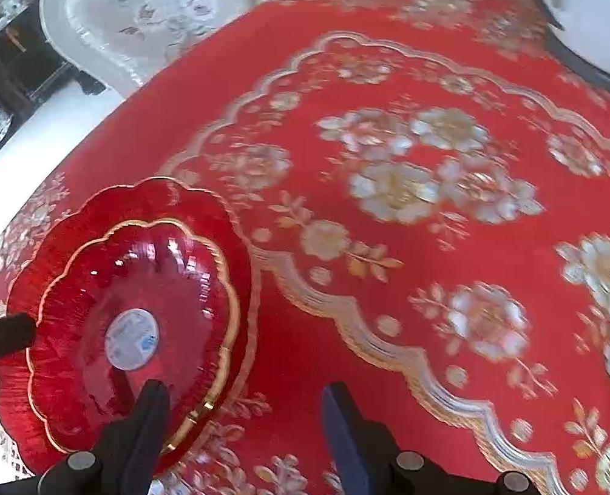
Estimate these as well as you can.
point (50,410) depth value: 18.4 centimetres
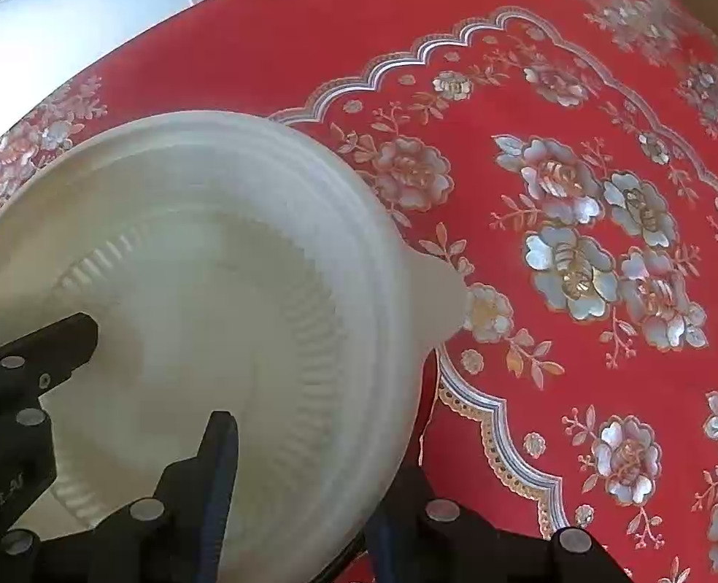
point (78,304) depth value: 14.0 centimetres
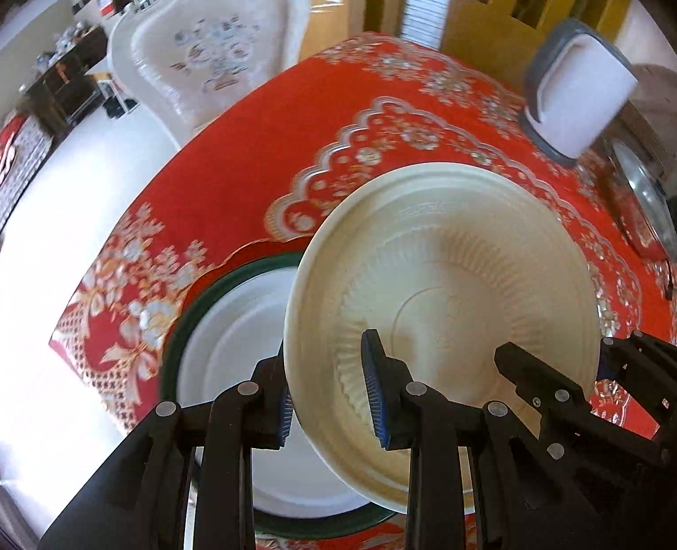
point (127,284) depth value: 22.2 centimetres
